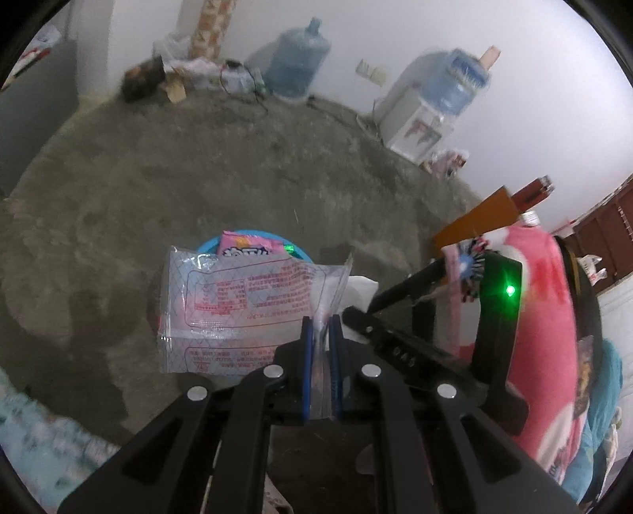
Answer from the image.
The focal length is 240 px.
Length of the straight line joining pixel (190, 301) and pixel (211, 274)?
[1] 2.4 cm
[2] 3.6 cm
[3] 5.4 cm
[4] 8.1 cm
[1] 2.4 cm
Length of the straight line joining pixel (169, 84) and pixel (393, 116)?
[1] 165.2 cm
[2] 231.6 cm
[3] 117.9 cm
[3] 117.9 cm
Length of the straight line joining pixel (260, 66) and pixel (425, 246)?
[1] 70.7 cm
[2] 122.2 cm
[2] 122.2 cm
